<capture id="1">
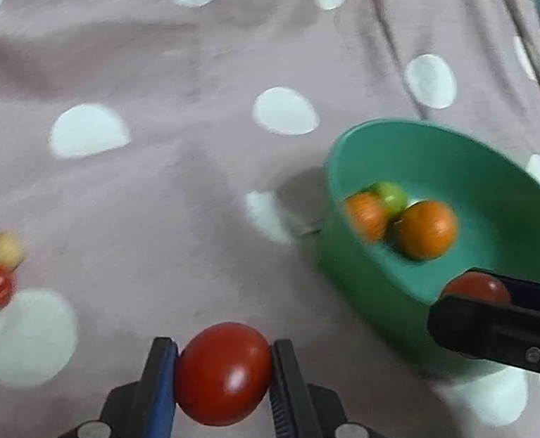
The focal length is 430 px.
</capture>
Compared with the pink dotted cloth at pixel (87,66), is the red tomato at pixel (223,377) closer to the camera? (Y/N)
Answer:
Y
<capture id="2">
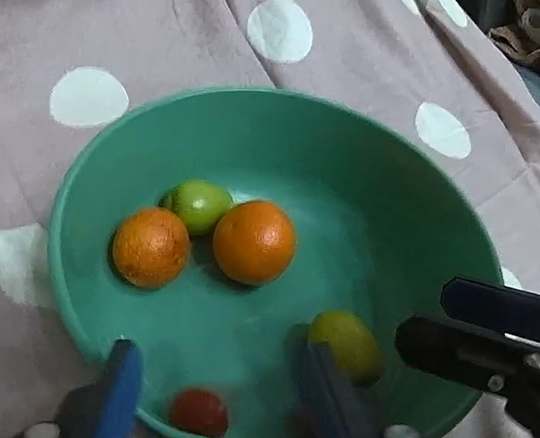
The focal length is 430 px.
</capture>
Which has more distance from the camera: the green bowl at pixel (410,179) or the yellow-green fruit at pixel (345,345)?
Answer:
green bowl
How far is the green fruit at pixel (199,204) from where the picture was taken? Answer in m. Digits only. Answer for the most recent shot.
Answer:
0.240
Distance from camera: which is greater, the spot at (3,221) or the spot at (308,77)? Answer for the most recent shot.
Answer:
spot at (308,77)
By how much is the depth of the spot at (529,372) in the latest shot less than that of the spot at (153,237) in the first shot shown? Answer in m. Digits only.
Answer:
0.196
